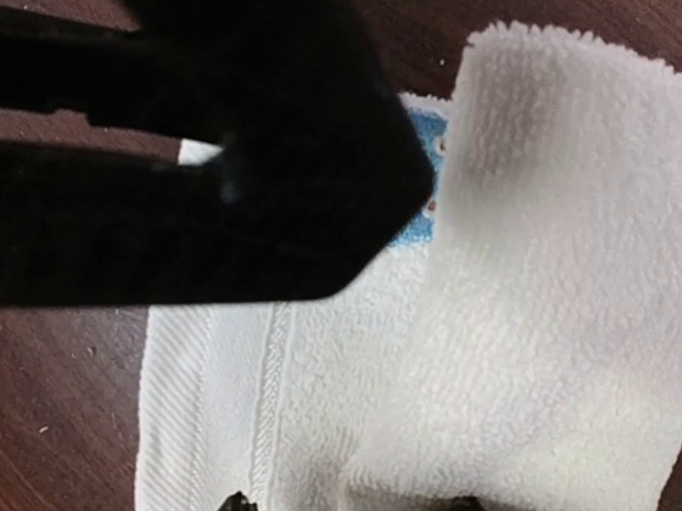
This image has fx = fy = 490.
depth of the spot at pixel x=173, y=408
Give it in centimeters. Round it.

About 12 cm

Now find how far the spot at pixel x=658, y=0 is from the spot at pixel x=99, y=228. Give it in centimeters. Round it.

About 15 cm

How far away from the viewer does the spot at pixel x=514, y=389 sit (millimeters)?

About 85 mm

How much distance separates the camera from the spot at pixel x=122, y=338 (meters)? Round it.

About 0.13 m

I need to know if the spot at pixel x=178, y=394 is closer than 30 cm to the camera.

Yes

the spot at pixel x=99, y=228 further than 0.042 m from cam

No

